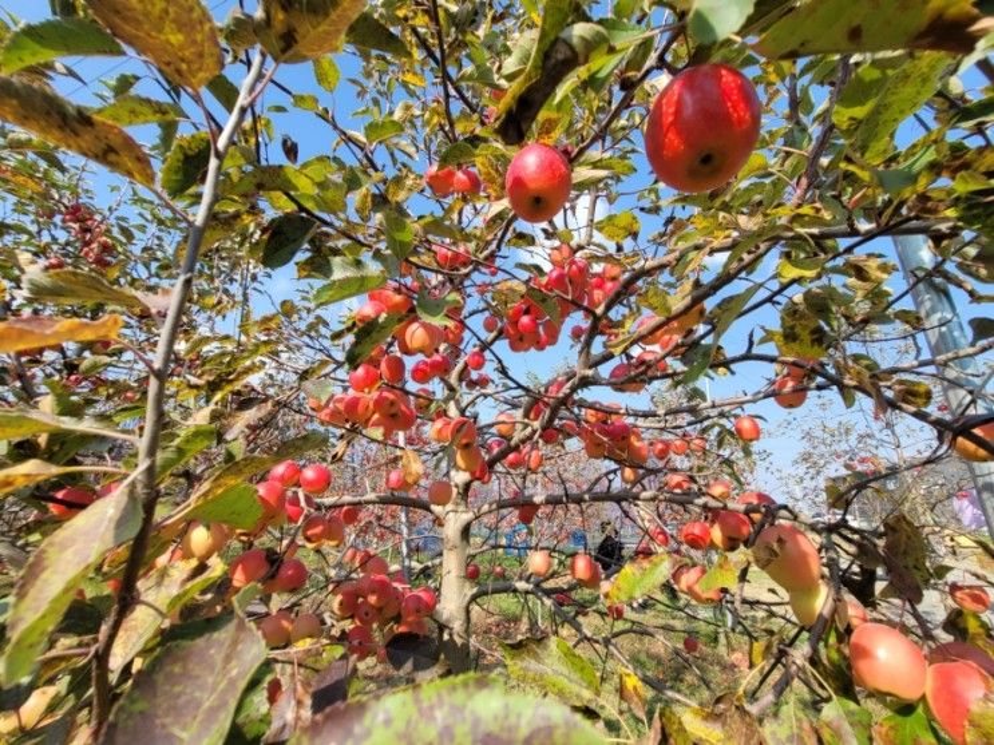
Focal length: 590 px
Whats the length of the small red apple at pixel (887, 661) I'd guess 4.6 cm.
Tell me how far into the scene the small red apple at pixel (887, 661) sits, measured from the camera. Depth: 29.1 cm.
